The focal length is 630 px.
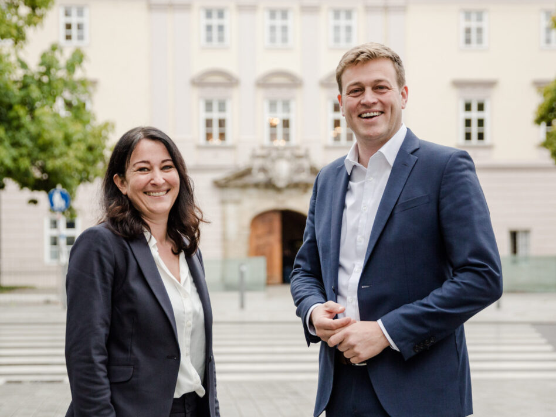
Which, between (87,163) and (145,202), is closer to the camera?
(145,202)

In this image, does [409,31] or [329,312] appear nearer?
[329,312]

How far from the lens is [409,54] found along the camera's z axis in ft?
79.4

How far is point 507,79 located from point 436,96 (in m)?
2.83

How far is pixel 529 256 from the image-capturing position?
19.8m

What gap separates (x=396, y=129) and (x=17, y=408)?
5521mm

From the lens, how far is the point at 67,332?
248cm

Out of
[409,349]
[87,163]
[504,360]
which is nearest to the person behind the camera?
[409,349]

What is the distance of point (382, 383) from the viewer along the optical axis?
2.41 m

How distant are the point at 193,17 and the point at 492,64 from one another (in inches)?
454

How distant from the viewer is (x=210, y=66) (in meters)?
23.5

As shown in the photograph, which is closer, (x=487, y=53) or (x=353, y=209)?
(x=353, y=209)

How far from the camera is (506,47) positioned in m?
24.2

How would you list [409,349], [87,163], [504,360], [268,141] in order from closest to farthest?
1. [409,349]
2. [504,360]
3. [87,163]
4. [268,141]

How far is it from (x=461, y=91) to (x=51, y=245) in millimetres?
16443

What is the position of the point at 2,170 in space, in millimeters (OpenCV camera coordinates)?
(-7002, -975, 16016)

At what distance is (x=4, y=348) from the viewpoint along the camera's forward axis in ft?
34.8

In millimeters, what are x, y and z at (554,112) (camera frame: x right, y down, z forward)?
(7366, -2570, 16812)

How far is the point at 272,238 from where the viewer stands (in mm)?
24047

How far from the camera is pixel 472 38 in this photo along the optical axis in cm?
2441

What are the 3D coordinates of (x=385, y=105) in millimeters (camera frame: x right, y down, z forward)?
(436, -419, 2568)

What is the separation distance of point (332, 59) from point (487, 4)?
642 cm

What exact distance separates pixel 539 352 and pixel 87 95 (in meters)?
14.9
